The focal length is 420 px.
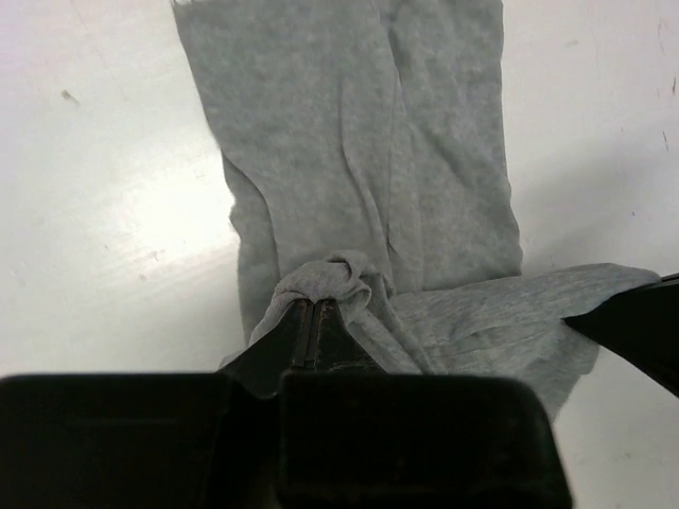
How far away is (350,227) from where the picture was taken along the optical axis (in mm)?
270

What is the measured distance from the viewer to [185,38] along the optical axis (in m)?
0.255

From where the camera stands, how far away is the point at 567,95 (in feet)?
1.014

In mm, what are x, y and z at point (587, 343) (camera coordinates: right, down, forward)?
(134, 44, 216)

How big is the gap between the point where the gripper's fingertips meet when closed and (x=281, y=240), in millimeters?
119

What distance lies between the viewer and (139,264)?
10.05 inches

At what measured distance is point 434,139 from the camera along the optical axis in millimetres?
281

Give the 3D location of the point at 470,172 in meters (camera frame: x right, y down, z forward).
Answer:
(0.096, -0.060, 0.287)

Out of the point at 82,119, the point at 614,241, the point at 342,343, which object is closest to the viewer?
the point at 342,343

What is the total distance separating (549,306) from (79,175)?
269 mm

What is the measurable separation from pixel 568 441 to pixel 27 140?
426 mm

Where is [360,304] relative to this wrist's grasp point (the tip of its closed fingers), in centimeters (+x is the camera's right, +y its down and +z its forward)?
(1.7, 0.2, 2.0)

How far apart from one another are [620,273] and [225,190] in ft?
0.715

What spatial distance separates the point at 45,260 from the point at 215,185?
4.32 inches

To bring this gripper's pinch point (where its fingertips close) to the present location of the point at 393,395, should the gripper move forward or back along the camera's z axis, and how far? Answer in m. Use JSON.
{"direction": "back", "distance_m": 0.116}

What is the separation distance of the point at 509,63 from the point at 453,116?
6.6 cm

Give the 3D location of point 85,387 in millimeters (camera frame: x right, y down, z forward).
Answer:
(-20, 11, 34)

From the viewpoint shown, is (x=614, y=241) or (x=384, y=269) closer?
(x=384, y=269)

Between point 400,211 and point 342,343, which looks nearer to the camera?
point 342,343

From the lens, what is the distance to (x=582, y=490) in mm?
324

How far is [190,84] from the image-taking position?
0.257 m

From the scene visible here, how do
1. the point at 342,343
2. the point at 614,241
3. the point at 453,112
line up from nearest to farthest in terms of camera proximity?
the point at 342,343 → the point at 453,112 → the point at 614,241

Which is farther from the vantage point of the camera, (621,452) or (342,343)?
(621,452)

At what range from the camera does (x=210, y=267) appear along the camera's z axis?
264 millimetres

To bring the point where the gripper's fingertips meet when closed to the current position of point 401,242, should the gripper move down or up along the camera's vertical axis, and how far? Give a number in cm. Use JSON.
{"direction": "up", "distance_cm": 2.7}

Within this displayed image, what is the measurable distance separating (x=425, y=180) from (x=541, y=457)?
266 mm

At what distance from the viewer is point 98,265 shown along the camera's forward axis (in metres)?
0.251
